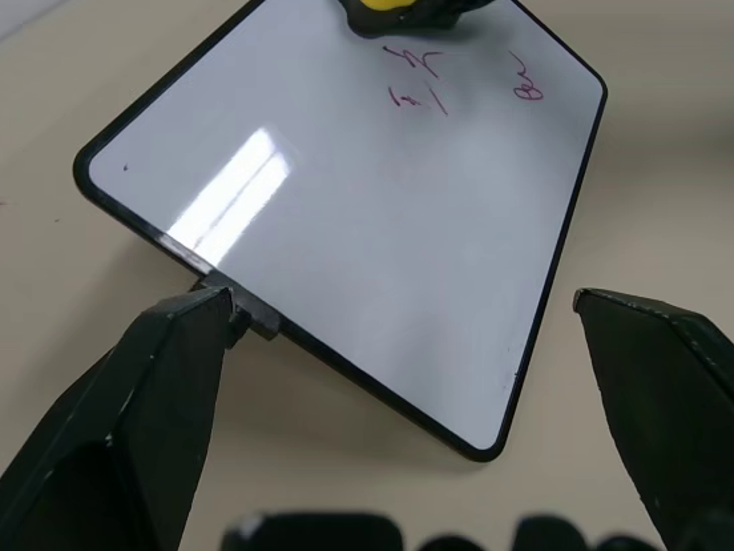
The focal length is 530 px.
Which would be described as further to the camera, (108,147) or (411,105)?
(411,105)

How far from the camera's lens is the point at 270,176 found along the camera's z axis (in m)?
0.198

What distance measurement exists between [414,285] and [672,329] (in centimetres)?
14.2

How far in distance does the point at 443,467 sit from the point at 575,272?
117mm

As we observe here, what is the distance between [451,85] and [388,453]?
180mm

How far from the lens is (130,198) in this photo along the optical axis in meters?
0.170

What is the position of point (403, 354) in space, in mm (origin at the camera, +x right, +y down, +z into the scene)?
(14, 30, 201)

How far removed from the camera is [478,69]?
279 millimetres

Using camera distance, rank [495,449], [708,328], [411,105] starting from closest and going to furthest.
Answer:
1. [708,328]
2. [495,449]
3. [411,105]

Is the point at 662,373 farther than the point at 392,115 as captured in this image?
No

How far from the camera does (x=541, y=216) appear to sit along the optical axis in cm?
26.4

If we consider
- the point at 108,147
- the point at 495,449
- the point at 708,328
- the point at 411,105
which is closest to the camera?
the point at 708,328

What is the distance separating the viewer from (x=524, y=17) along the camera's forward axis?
316 millimetres

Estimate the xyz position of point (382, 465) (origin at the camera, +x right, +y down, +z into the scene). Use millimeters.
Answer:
(6, 76, 210)

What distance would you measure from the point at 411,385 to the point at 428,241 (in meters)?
0.063

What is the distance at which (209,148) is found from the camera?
190 millimetres

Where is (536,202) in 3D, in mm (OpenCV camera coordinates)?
(86, -37, 266)

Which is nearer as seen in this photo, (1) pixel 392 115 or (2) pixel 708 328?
(2) pixel 708 328

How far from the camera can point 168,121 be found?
0.185 meters

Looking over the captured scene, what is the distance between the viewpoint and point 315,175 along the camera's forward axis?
20.8 cm

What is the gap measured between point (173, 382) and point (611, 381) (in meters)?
0.072

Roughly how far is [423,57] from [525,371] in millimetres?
161

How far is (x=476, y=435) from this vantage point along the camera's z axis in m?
0.204
